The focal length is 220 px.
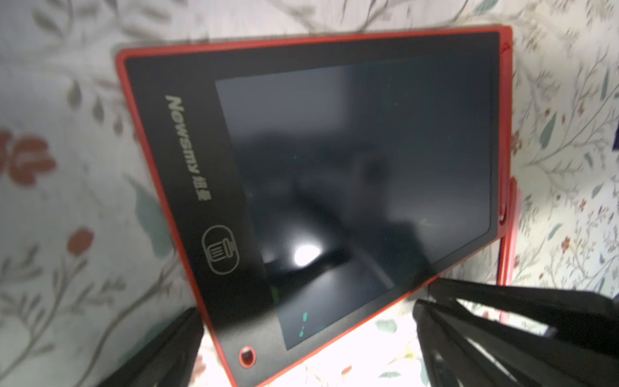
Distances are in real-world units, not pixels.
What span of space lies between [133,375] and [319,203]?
3.24 inches

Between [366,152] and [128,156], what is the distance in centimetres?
10.0

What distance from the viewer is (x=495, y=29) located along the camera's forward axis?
142mm

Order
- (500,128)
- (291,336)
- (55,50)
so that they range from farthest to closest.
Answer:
1. (500,128)
2. (291,336)
3. (55,50)

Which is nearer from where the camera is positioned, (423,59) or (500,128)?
(423,59)

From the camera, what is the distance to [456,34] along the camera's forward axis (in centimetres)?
12.8

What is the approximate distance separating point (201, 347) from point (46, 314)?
5.5cm

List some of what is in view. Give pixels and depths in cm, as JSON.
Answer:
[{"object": "little red button", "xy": [246, 356], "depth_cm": 10.1}, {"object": "red-framed black writing tablet", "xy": [351, 149], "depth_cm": 11.0}]

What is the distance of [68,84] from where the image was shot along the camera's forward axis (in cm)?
6.9

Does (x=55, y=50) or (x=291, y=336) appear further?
(x=291, y=336)

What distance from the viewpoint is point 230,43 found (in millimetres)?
83

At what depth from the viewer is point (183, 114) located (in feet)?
0.258

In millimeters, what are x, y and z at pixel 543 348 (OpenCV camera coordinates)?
(95, 59, 90)

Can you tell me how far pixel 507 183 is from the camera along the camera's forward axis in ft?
0.569

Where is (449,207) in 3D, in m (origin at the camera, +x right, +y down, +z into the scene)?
(0.093, 0.008, 0.147)

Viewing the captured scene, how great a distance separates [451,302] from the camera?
14.2 centimetres

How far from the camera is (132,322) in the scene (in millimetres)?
86

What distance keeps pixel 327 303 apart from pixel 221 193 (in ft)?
0.246
